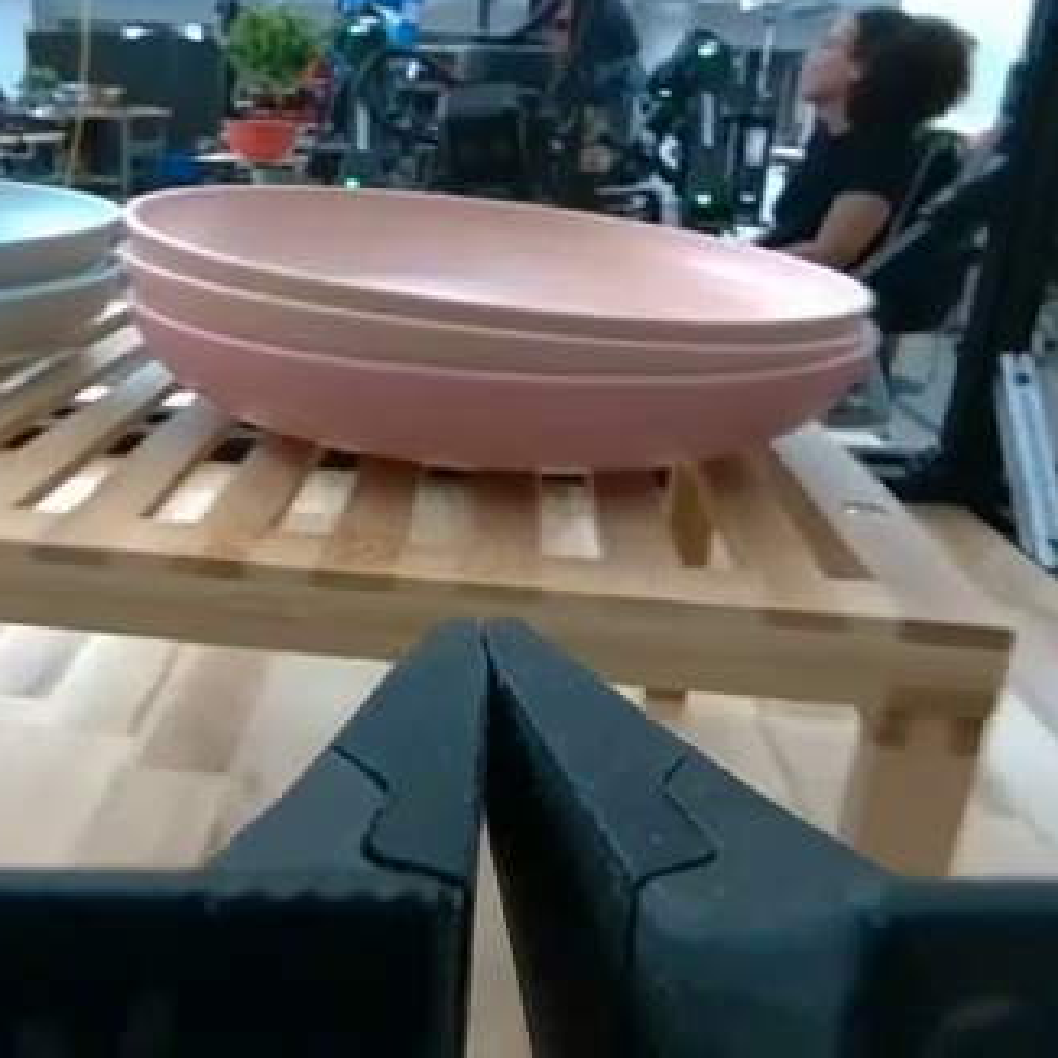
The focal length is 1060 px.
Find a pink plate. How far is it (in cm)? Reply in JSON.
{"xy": [391, 410], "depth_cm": 22.0}
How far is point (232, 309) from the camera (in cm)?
21.8
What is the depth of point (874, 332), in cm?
25.6
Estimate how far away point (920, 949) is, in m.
0.035
